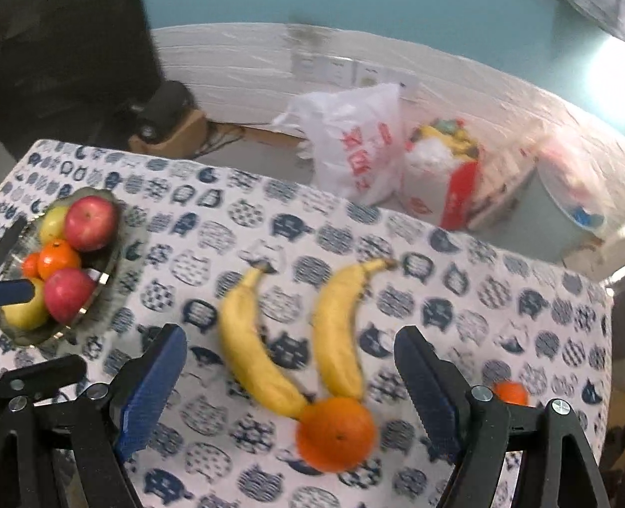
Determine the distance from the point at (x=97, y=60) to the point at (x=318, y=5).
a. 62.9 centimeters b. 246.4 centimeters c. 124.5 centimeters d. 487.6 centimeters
a
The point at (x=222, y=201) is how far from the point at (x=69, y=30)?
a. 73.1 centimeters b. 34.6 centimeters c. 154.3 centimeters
a
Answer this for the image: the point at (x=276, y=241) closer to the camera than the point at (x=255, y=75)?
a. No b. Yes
b
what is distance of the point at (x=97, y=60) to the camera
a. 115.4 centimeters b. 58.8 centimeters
b
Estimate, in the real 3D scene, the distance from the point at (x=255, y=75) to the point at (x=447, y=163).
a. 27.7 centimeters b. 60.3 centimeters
b
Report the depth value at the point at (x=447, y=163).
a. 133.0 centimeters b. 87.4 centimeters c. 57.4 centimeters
c
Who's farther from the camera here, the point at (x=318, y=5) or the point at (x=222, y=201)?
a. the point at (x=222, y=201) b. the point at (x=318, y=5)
b
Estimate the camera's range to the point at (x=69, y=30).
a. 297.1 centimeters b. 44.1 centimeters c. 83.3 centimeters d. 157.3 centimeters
b
